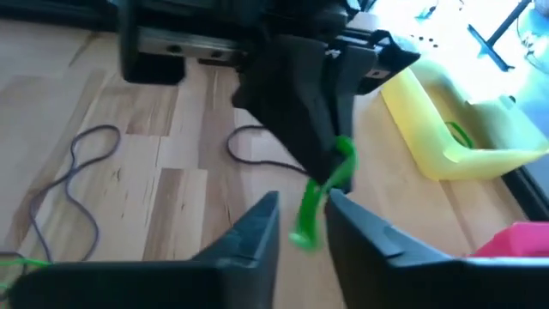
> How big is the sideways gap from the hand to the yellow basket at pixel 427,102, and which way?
157 mm to the right.
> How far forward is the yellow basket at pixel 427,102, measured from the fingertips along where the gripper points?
About 220 mm.
